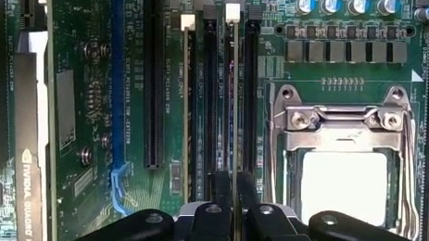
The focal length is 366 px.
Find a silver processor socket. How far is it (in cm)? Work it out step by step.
Pixel: (344, 170)
Edge pixels: (270, 161), (414, 162)
Span in pixels = sqrt((414 - 270)^2 + (162 - 161)^2) = 144 px
Actual span ≈ 7.3 cm
Depth = focal length * actual span / span in pixels = 366 * 7.3 / 144 = 18.6 cm
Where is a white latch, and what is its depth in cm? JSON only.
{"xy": [188, 21], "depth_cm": 16.5}
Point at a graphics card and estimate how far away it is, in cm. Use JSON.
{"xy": [29, 150], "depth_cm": 11.8}
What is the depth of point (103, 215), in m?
0.167
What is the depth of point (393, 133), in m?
0.182
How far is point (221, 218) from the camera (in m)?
0.104
